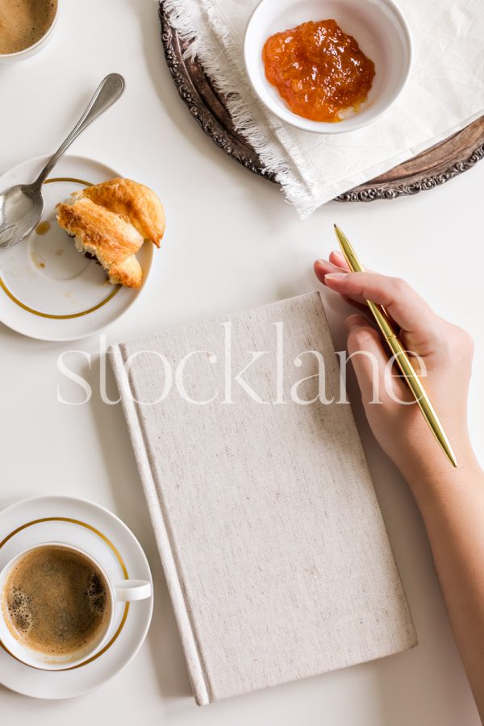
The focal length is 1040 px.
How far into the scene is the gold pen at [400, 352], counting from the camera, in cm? Approx. 56.4 cm
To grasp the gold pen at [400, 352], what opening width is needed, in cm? Approx. 0.7 cm
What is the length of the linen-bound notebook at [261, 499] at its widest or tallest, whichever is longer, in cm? Approx. 20.2 cm
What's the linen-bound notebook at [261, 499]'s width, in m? Approx. 0.122 m
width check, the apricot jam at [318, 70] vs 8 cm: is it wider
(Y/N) N
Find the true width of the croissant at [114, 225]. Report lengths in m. Approx. 0.058 m
